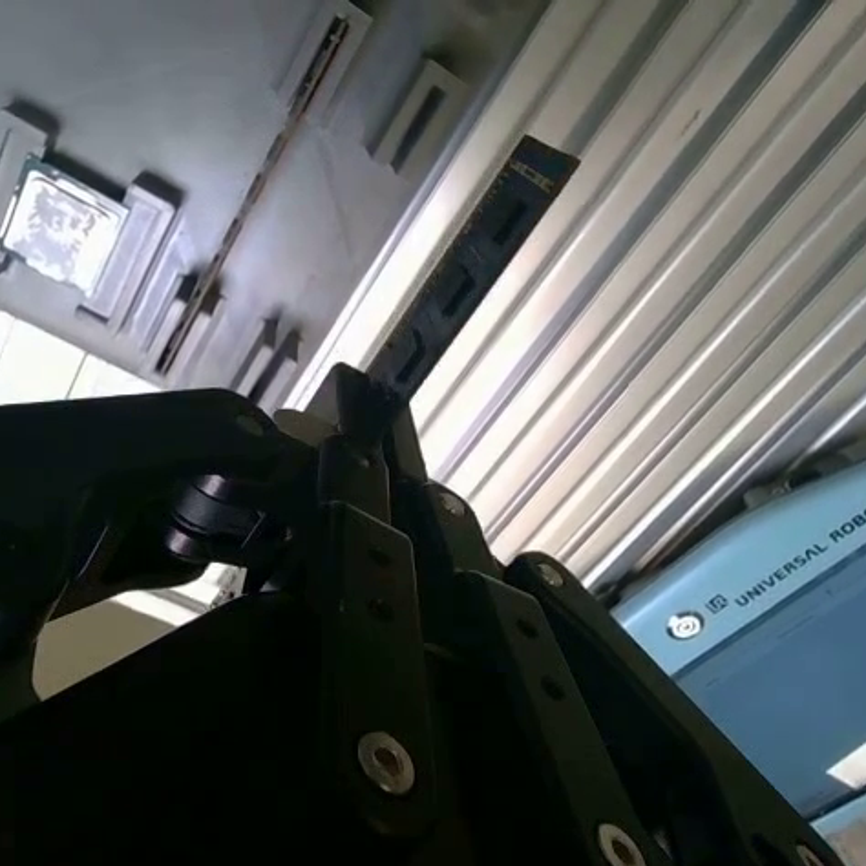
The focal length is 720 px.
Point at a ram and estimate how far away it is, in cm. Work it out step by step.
Pixel: (474, 254)
Edges: (387, 386), (552, 149)
Size in pixels = √((552 − 387)² + (386 − 149)²) = 289 px
Real size ≈ 5.1 cm
Depth = focal length × real size / size in pixels = 720 × 5.1 / 289 = 12.7 cm
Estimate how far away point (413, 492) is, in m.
0.125
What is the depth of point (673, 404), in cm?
31.5
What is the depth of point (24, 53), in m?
0.236
